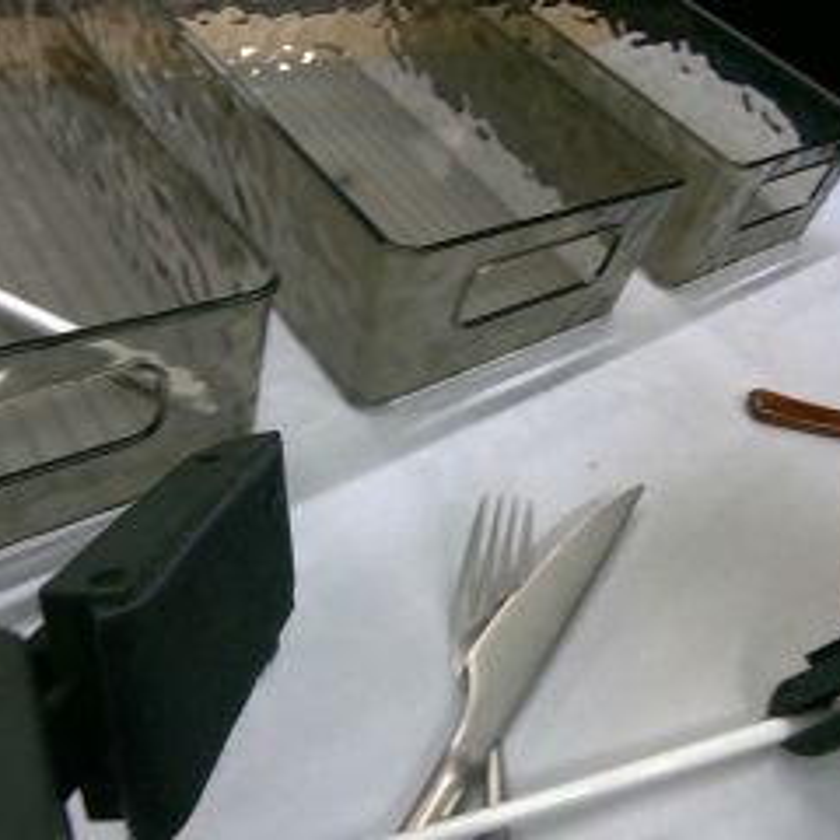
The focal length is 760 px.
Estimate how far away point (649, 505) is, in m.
0.299
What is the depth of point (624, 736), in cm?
23.4
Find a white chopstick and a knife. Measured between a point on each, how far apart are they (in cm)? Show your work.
White chopstick: pixel (757, 736), depth ≈ 23.5 cm
Knife: pixel (512, 649), depth ≈ 23.2 cm
Gap in the image plane ≈ 8.1 cm
Depth gap = 23.5 - 23.2 = 0.3 cm
Distance = √(gap in the image plane² + depth gap²) = √(8.1² + 0.3²) = 8.1 cm
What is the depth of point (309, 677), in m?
0.217
